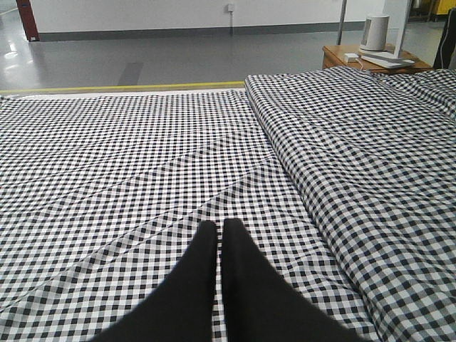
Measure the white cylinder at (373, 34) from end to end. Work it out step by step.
True size ≈ 17.5 cm
Edge pixels: (372, 50), (376, 15)
Apparent size = sqrt((376 - 372)^2 + (50 - 15)^2) = 35 px
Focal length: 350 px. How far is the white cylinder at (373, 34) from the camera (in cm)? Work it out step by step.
Distance from the camera = focal length * true size / apparent size = 350 * 17.5 / 35 = 175.0 cm
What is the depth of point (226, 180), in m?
0.91
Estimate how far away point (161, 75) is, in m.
3.36
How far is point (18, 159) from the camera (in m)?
1.04
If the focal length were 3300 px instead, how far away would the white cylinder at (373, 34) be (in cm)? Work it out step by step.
Distance from the camera = focal length * true size / apparent size = 3300 * 17.5 / 35 = 1650.0 cm
